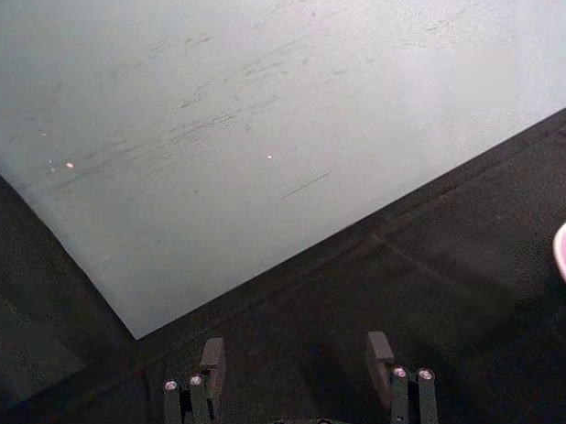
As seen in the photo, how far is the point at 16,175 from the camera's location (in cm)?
57.8

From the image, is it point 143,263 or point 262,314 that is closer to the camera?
point 262,314

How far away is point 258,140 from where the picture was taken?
2.283ft

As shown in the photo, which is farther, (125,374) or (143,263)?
(143,263)

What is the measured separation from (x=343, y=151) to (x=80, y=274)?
1.821 ft

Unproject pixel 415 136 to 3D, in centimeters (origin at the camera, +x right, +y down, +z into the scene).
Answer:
(30.1, -17.1, 81.7)

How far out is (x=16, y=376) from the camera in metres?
0.523

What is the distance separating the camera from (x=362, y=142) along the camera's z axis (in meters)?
0.774

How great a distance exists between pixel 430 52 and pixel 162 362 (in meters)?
0.772

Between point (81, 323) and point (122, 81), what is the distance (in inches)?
16.36

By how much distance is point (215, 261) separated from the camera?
0.742 m

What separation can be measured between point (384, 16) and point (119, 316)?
79.0cm

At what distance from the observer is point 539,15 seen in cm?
82.9

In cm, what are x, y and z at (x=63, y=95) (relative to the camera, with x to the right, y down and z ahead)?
(-34.9, -18.5, 56.4)

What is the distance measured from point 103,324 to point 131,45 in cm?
48.3

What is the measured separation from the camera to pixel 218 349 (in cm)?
17.0

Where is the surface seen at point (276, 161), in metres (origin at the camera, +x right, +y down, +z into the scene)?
(-0.014, -0.101, 0.720)

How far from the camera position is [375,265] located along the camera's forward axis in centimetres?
37.8

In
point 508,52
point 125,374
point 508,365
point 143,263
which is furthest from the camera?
point 508,52

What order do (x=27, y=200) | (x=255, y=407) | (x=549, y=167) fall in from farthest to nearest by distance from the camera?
(x=27, y=200)
(x=549, y=167)
(x=255, y=407)

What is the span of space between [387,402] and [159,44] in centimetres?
61.6

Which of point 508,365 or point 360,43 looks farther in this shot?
point 360,43

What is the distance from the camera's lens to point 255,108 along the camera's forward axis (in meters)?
0.673
